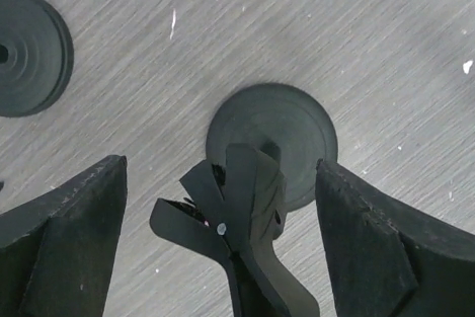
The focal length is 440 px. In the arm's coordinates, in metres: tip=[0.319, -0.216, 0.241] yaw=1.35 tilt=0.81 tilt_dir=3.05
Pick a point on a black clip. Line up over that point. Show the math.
Black clip: at (225, 224)
Going straight down, the gripper lands at: (224, 153)
Gap right in the image ≈ 0.001 m
Gap up in the image ≈ -0.024 m
Image right, in the arm's axes = (cos(yaw), sin(yaw)) = (cos(1.35), sin(1.35)) = (0.219, 0.976)
Image up, in the arm's axes = (-sin(yaw), cos(yaw)) = (-0.976, 0.219)
Move = gap right × image right + gap up × image up = 0.001 × (0.219, 0.976) + (-0.024) × (-0.976, 0.219) = (0.024, -0.004) m
Goal = tip + move = (0.319, -0.216) + (0.024, -0.004) = (0.343, -0.220) m
Distance to move = √(0.024² + (-0.004)²) = 0.024 m
Already lined up (within 0.02 m)? 0.024 ≥ 0.02, so no
